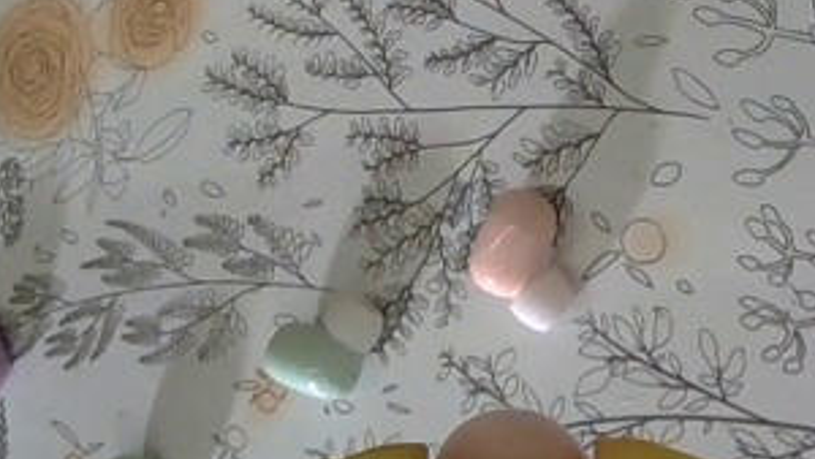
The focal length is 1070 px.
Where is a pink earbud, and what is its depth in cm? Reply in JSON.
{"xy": [512, 270], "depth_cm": 20.6}
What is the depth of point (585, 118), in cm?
21.4
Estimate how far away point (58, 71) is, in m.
0.279
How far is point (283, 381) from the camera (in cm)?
22.4
